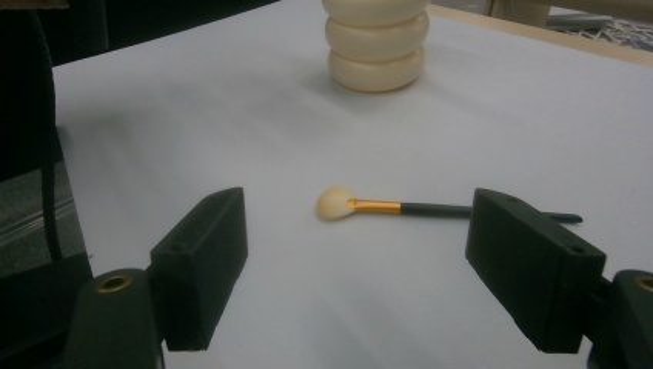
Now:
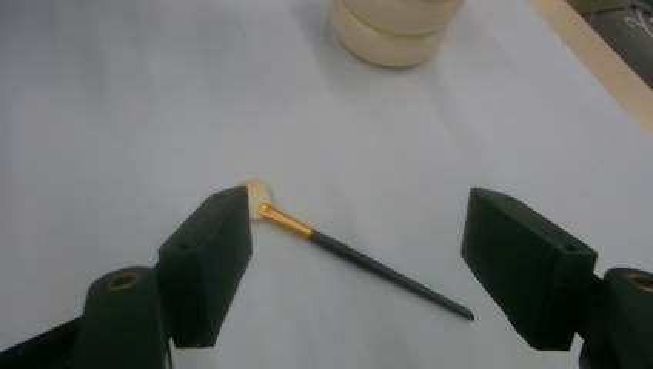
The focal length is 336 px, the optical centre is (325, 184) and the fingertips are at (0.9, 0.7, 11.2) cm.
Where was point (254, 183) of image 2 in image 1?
[335, 188]
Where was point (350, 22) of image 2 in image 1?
[347, 66]
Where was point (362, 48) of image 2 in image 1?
[364, 82]
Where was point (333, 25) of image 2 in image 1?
[333, 76]
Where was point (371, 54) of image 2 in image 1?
[372, 84]
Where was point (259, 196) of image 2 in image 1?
[343, 195]
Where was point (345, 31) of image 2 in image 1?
[345, 75]
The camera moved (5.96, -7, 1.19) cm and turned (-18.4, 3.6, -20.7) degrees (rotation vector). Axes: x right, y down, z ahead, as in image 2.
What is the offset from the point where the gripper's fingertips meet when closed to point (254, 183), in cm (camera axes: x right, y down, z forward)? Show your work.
Match in image 1: (335, 188)
Lens distortion: small
With the camera's turn undone = (335, 188) rotated by (18.4, -3.6, 20.7) degrees = (332, 79)
Shift in y = 79 - 183 = -104 px
Pixels from centre = 79 - 184 = -105 px
Depth = (focal length × move down - pixels from centre × move ahead) / shift = (336 × (-7) - (-105) × 1.19) / (-104) = (-2352 - (-124.95)) / (-104) = -2227.05 / (-104) = 21.4 cm
Right of the camera = (x - centre x) × depth / focal length = (254 - 325) × 21.4 / 336 = -4.5 cm
Down from the camera = (y - centre y) × depth / focal length = (183 - 184) × 21.4 / 336 = -0.1 cm
Offset = (right, down, depth) - fingertips = (-4.5, -0.1, 21.4) - (0.9, 0.7, 11.2) = (-5.4, -0.8, 10.2) cm
Between the fingers? no
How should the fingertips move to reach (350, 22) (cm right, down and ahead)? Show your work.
Match in image 1: (347, 66)
Lens distortion: small
With the camera's turn undone = (347, 66) rotated by (18.4, -3.6, 20.7) degrees = (397, -56)
Shift in y = -56 - 22 = -78 px
Pixels from centre = -56 - 184 = -240 px
Depth = (focal length × move down - pixels from centre × move ahead) / shift = (336 × (-7) - (-240) × 1.19) / (-78) = (-2352 - (-285.6)) / (-78) = -2066.4 / (-78) = 26.5 cm
Right of the camera = (x - centre x) × depth / focal length = (350 - 325) × 26.5 / 336 = 2.0 cm
Down from the camera = (y - centre y) × depth / focal length = (22 - 184) × 26.5 / 336 = -12.8 cm
Offset = (right, down, depth) - fingertips = (2.0, -12.8, 26.5) - (0.9, 0.7, 11.2) = (1.1, -13.5, 15.3) cm
Between the fingers? no
